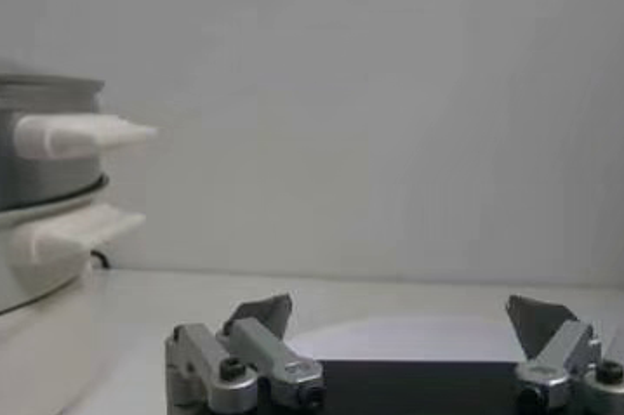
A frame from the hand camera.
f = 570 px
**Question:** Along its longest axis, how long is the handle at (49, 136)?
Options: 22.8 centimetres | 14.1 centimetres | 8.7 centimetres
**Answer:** 8.7 centimetres

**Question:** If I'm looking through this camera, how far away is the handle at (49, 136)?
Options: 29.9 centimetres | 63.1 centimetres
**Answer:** 29.9 centimetres

